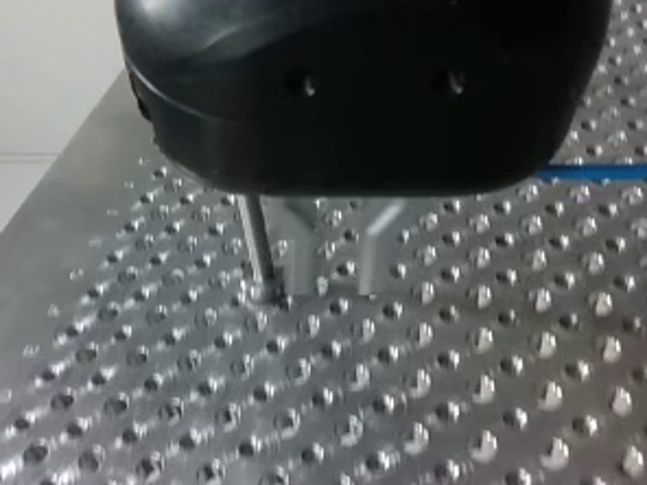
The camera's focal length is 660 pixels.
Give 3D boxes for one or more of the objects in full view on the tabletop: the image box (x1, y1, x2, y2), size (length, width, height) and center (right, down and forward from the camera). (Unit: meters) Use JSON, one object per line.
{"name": "metal rod", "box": [238, 194, 275, 299], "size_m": [0.008, 0.008, 0.044], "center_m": [-0.023, 0.004, 0.244]}

